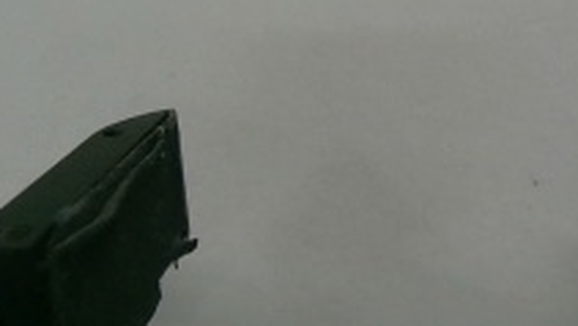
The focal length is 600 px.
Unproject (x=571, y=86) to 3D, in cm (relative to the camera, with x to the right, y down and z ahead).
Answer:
(7.0, -1.9, 13.9)

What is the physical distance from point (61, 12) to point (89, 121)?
0.042 meters

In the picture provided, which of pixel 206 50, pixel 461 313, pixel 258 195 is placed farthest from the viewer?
pixel 206 50

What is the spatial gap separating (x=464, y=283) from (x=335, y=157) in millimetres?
41

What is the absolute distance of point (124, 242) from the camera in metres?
0.078

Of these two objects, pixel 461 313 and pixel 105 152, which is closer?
pixel 105 152

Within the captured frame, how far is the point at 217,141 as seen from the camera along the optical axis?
0.148 m

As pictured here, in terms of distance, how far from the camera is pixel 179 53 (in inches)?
6.48

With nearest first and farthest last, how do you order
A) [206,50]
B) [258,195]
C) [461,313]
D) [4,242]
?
[4,242] < [461,313] < [258,195] < [206,50]

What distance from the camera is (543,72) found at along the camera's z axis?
0.466 ft

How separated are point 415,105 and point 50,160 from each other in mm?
88

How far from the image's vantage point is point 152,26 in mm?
171

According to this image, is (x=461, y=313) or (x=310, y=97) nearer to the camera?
(x=461, y=313)

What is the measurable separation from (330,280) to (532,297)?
0.136ft

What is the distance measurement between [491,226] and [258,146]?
5.7 cm

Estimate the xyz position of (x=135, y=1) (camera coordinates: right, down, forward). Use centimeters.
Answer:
(-4.4, -4.7, 17.8)

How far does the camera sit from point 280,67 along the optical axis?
15.7cm

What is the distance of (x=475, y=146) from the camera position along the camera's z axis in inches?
5.34

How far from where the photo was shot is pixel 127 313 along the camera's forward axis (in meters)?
0.080

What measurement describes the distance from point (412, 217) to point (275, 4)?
0.075m

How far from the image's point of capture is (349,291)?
0.125 metres

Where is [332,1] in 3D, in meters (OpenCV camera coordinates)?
(0.013, -0.046, 0.165)
